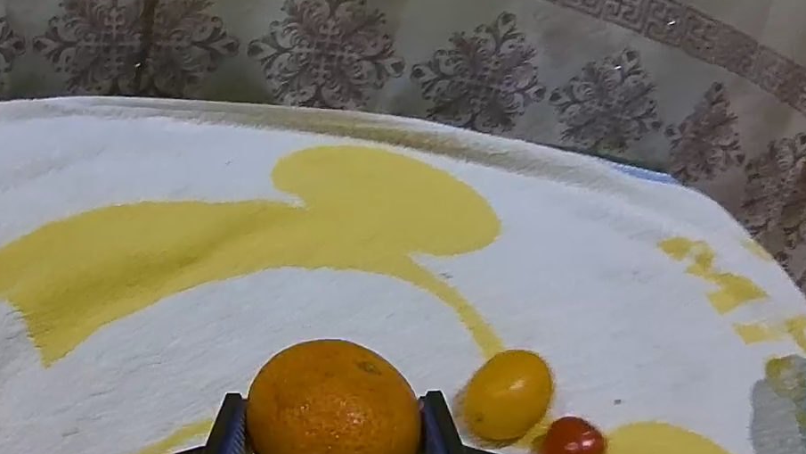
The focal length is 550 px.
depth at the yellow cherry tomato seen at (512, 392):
209 millimeters
